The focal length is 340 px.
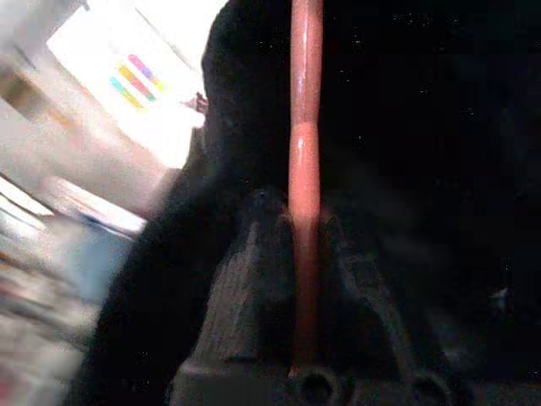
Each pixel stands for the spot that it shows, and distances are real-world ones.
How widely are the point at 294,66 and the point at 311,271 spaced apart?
5.7cm

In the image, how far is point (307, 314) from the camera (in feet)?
0.249

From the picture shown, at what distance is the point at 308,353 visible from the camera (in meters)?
0.074

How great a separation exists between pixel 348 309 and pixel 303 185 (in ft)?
0.125

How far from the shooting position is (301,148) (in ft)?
0.306

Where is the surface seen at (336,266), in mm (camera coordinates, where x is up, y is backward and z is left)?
(-13, -65, -13)

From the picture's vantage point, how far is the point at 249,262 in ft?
0.209

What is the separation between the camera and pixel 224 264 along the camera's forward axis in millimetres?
68

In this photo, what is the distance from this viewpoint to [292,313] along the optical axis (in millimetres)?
60

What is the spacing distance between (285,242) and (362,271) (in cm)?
1.6

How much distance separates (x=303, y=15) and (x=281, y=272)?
2.79 inches

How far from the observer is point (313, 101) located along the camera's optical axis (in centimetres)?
9.5

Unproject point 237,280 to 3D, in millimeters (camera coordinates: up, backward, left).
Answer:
(-15, -62, 6)

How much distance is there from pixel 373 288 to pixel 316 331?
0.022 metres

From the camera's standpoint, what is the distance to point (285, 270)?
0.063 m

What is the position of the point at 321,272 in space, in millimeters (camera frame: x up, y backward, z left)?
(-17, -76, -11)

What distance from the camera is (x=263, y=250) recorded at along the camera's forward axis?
6.6cm
